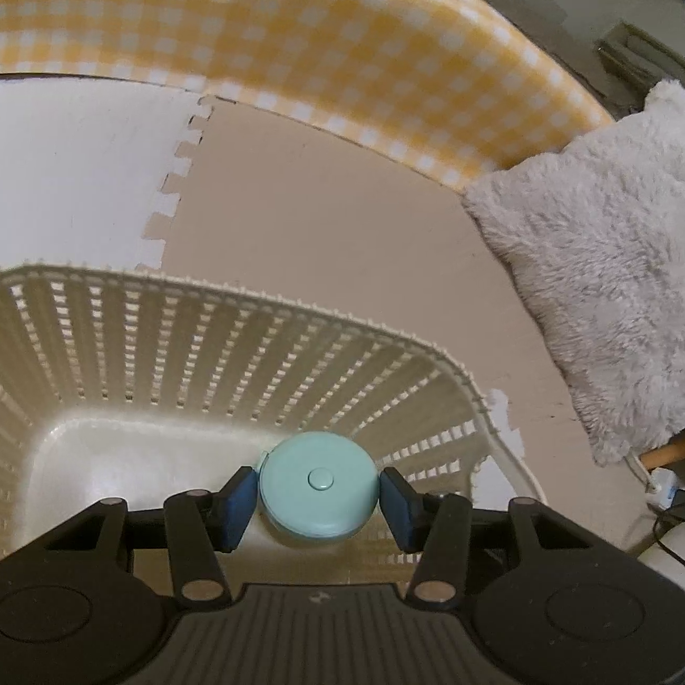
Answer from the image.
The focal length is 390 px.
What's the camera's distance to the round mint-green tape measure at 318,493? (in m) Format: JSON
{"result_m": 0.138}
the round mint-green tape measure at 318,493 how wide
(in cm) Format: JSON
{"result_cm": 4.4}
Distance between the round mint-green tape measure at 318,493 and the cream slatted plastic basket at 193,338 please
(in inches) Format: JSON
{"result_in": 2.7}
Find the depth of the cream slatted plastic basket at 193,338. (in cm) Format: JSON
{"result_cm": 12.4}
